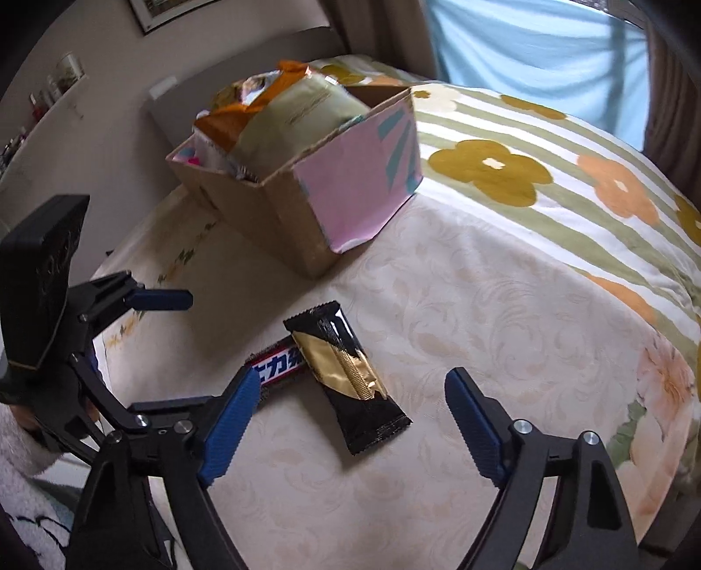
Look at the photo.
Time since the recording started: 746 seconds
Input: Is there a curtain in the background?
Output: Yes, there is
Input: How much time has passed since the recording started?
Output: 746 seconds
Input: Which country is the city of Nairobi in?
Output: Kenya
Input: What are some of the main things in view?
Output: Wrapped bars, a box of packets, patterned cloths, gripper jaws
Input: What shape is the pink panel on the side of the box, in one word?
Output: Rectangular
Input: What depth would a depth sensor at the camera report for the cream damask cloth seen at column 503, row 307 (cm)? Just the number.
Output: 17.3
